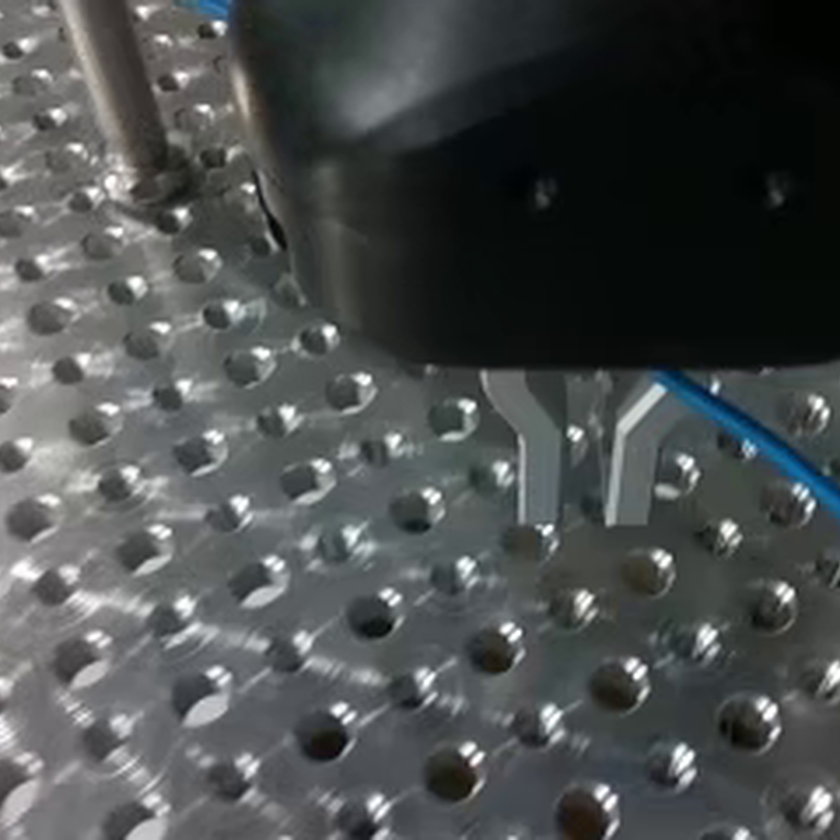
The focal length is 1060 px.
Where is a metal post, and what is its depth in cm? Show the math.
Position in the image: (113, 82)
Edges: (95, 105), (148, 88)
Apparent span = √((148 - 95)² + (105 - 88)²) = 56 px
Real span ≈ 1.1 cm
Depth = focal length · real span / apparent span = 1060 · 1.1 / 56 = 20.8 cm
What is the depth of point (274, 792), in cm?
15.5
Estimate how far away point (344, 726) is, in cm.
16.1
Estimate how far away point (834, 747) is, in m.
0.160
